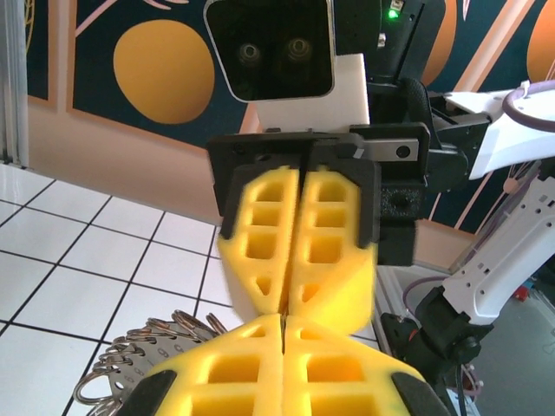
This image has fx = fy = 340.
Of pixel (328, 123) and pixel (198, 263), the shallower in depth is pixel (328, 123).
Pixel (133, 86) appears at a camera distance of 61.7 centimetres.
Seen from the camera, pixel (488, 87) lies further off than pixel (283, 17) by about 51.8 centimetres.
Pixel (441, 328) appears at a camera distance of 46.9 centimetres.
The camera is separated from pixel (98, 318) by 42.7 centimetres.
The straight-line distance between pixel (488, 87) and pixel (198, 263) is 61.7 centimetres.
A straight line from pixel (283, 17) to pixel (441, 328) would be 47.9 centimetres long.
